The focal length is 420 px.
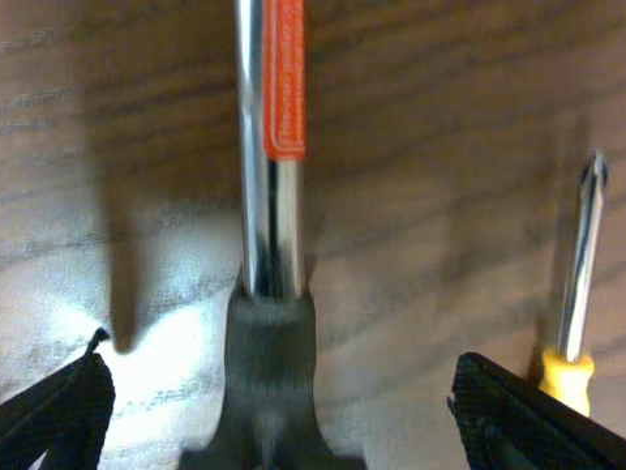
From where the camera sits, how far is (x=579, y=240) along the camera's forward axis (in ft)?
0.347

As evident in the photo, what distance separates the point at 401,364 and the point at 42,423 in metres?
0.083

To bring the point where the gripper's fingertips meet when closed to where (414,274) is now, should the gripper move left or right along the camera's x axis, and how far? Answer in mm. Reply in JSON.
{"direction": "right", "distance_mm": 32}

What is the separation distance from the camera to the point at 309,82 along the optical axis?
0.083 metres

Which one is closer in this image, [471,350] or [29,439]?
[29,439]

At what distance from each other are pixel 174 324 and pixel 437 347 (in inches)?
2.67

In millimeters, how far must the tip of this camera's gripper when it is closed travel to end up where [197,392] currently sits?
28

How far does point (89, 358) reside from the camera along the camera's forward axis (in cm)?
8.4

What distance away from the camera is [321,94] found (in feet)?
0.277

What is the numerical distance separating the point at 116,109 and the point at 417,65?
0.060 meters

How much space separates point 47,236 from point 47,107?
0.028m

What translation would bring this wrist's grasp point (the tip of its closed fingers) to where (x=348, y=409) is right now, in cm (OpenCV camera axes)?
(1.8, 1.4, 2.3)

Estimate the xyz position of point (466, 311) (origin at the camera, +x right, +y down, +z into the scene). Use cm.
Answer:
(3.9, 1.9, 11.0)

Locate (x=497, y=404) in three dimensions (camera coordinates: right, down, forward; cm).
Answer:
(3.3, 3.0, 7.8)

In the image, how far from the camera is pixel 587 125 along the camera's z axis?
9.5 cm

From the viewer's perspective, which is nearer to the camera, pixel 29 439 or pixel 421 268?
pixel 29 439

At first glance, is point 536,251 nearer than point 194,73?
No

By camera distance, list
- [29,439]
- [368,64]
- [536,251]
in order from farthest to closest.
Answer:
[536,251]
[368,64]
[29,439]

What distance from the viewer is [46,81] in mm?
76

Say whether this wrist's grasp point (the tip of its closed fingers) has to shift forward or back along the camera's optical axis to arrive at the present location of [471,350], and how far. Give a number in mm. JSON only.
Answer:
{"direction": "forward", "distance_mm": 21}

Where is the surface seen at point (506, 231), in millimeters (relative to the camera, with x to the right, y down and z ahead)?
(45, -1, 103)

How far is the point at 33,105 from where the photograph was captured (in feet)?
0.253

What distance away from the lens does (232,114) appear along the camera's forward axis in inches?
3.29

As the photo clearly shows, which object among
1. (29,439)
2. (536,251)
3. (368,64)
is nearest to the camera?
(29,439)

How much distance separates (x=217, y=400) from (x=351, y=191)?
0.066 m

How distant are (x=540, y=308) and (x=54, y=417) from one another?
0.368ft

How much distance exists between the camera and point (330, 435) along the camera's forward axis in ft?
0.396
